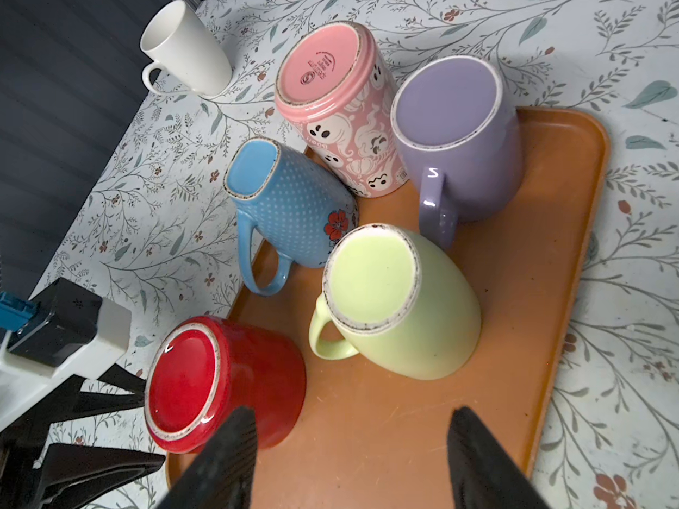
In a left-right flipped copy of this image, is the blue dotted mug at x=293, y=202 to the right or left of the gripper?
Answer: right
If the image were flipped vertically, which would be further left, the purple mug at x=453, y=115 or the red mug at x=224, y=365?
Answer: the red mug
If you push the purple mug at x=453, y=115 sideways from its right side, as seen from the camera, does it move away from the gripper or toward the gripper?
Answer: toward the gripper
Suppose a robot must pull the red mug at x=224, y=365, not push it, so it ends up further off-centre in the image. Which side of the red mug at x=224, y=365 should the gripper hold, right or left?
Answer: left
